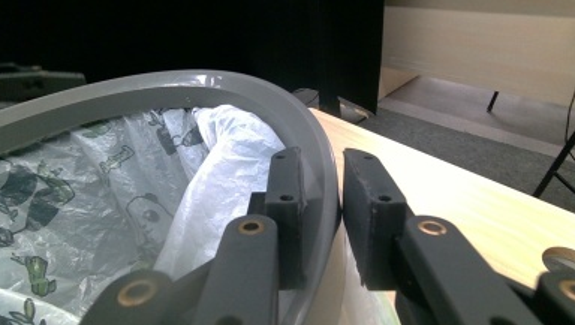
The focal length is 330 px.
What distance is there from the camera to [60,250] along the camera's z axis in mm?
197

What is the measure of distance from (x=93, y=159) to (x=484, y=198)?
18.88 inches

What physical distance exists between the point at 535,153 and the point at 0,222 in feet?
5.911

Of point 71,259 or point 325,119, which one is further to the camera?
point 325,119

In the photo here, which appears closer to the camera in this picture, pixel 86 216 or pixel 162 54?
pixel 86 216

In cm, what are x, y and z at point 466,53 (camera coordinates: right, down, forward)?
(83.4, -51.0, 148.3)

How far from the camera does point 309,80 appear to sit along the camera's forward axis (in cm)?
194.7

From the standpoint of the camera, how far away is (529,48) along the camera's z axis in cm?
127.8

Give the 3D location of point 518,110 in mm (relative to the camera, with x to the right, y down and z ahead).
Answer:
(1258, -285, 1729)

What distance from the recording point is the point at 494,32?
1.343 metres

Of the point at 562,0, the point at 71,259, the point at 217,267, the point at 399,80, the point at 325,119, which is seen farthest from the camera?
the point at 399,80

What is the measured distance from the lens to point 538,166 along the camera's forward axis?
4.538 ft

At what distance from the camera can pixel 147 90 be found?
214 millimetres

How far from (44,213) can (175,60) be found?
1352 millimetres

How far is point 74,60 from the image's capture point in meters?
1.158

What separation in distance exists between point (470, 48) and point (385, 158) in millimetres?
1219

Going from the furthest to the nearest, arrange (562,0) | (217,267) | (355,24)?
(355,24), (562,0), (217,267)

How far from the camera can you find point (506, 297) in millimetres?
52

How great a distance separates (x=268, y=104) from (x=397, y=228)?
0.126m

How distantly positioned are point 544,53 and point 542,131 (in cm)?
47.7

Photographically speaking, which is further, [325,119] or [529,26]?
[529,26]

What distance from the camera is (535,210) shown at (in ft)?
1.402

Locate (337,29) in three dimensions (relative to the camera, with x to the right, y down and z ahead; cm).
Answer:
(24.5, -65.2, 156.9)
